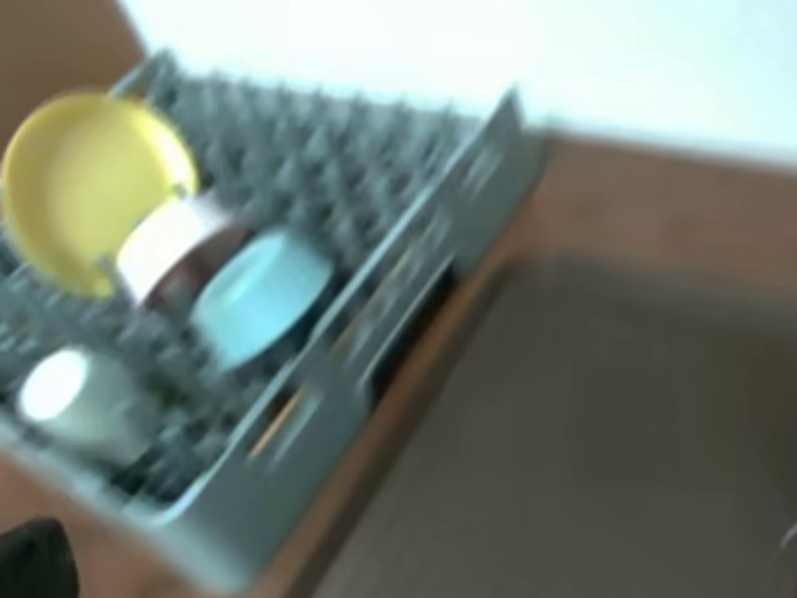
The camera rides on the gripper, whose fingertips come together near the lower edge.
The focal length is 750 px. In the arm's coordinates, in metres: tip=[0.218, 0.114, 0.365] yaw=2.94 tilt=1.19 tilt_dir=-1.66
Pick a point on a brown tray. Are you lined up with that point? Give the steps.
Brown tray: at (553, 589)
Spot straight below the gripper: below the image
Error right in the image ≈ -0.028 m
Error up in the image ≈ 0.149 m
Image right, in the arm's axes = (cos(yaw), sin(yaw)) = (cos(2.94), sin(2.94)) = (-0.980, 0.200)
Image up, in the arm's axes = (-sin(yaw), cos(yaw)) = (-0.200, -0.980)
Move = error right * image right + error up * image up = -0.028 * (-0.980, 0.200) + 0.149 * (-0.200, -0.980) = (-0.002, -0.152) m
Target = tip + move = (0.218, 0.114) + (-0.002, -0.152) = (0.216, -0.038) m
Length of the move = sqrt((-0.002)^2 + (-0.152)^2) = 0.152 m
Lined up (within 0.02 m)? 0.152 >= 0.02, so no
